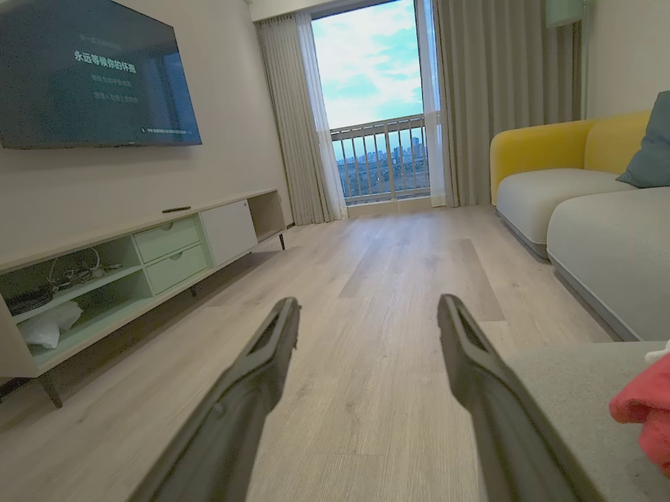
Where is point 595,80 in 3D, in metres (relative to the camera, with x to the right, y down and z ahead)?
(2.316, -1.523, 2.853)

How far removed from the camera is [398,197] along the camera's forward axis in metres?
3.987

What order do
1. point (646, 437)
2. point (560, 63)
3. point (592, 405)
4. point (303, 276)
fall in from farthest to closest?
point (560, 63) > point (303, 276) > point (592, 405) > point (646, 437)

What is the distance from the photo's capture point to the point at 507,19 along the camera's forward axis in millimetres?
3208

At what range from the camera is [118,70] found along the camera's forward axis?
1831 millimetres

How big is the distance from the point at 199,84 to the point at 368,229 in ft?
5.672

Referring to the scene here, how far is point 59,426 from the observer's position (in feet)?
3.624

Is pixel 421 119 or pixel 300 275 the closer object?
pixel 300 275

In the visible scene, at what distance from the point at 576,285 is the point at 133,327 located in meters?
1.994

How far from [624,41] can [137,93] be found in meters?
3.310

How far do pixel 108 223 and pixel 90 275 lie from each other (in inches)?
18.74

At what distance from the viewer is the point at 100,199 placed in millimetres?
1771

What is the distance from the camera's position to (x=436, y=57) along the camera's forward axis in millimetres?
3508

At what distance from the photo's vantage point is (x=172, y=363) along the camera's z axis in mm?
1374

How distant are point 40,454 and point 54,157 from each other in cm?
120.0

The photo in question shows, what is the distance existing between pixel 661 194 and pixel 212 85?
9.456 ft

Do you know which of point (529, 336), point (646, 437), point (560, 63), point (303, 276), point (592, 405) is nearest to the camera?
point (646, 437)

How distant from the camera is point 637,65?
7.262ft

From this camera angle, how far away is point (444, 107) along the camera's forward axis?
3512mm

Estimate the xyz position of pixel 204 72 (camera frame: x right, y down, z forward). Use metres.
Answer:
(-0.971, -1.344, 2.675)

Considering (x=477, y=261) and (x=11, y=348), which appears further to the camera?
(x=477, y=261)

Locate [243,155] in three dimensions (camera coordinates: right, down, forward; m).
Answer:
(-0.789, -0.832, 3.094)

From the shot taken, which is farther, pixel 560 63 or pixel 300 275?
pixel 560 63
